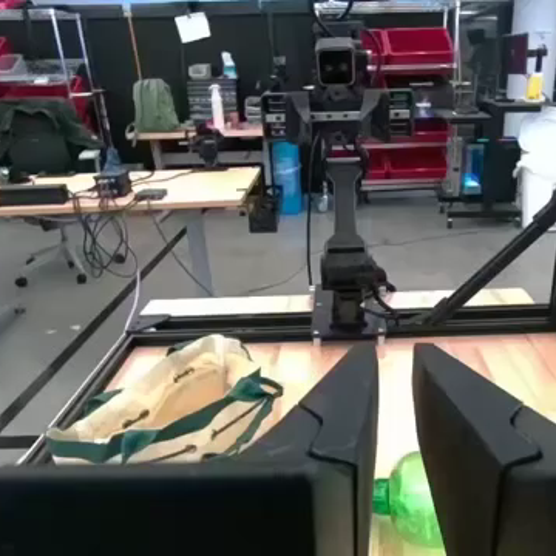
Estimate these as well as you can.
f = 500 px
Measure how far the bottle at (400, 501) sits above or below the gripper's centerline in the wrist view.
29 centimeters down
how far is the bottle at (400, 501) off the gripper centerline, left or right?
3 centimeters to the right
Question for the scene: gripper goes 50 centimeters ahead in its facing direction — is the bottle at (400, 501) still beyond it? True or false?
False
